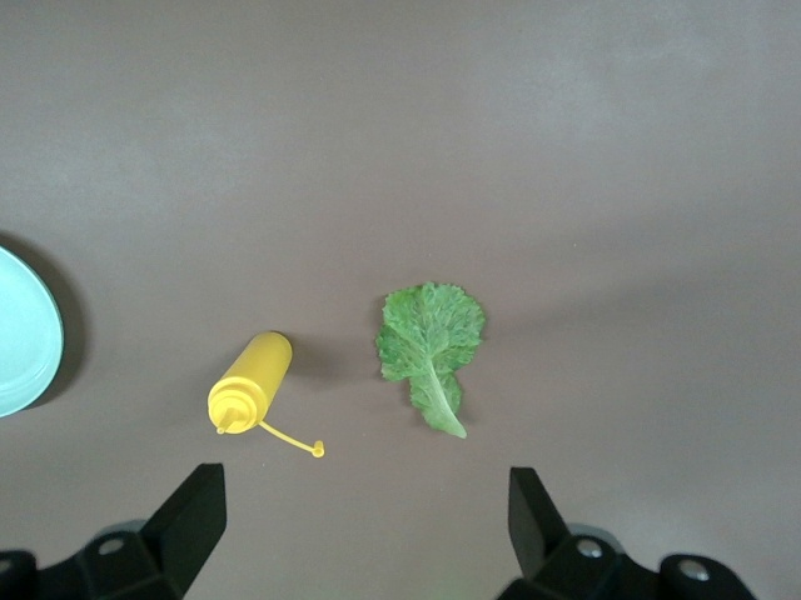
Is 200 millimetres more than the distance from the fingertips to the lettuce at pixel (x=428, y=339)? no
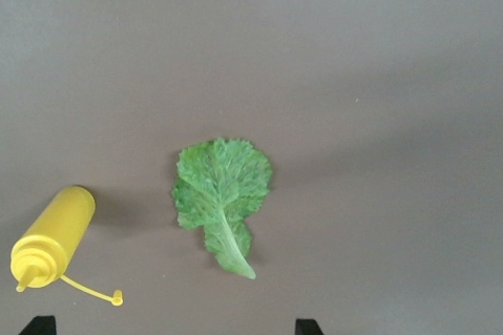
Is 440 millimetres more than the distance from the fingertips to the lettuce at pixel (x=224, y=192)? yes
